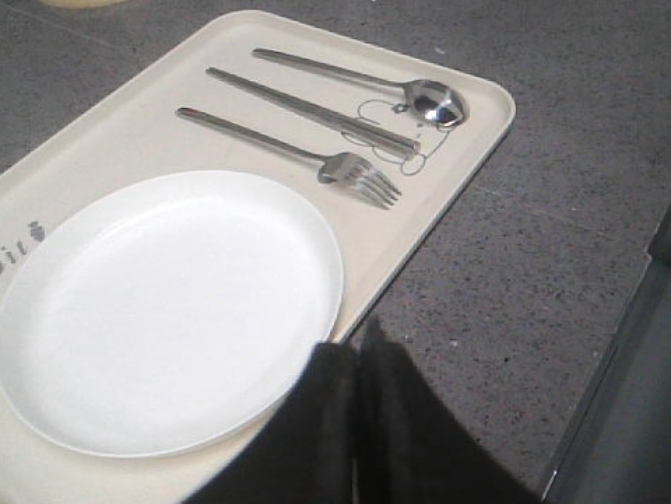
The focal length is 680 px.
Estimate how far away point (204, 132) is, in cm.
48.2
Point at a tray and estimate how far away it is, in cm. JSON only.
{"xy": [70, 503], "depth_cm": 31.0}
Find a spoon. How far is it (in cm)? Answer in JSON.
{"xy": [434, 101], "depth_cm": 47.3}
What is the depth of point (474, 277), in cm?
38.0
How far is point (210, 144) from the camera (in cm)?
47.3
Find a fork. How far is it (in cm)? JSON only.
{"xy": [343, 168], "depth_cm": 43.8}
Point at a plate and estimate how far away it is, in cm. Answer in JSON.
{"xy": [167, 315], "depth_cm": 37.5}
